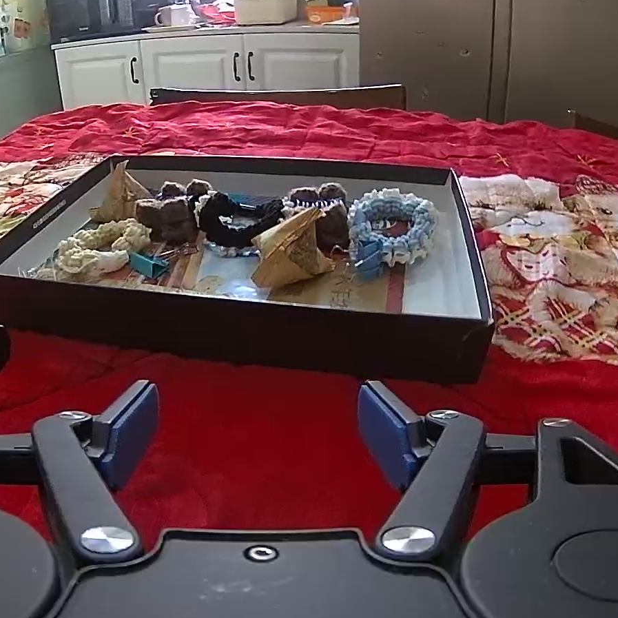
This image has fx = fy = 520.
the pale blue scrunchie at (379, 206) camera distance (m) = 0.36
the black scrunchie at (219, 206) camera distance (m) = 0.37
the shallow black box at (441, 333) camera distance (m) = 0.24
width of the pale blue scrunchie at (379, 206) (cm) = 6
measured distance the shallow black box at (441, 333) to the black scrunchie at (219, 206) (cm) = 20
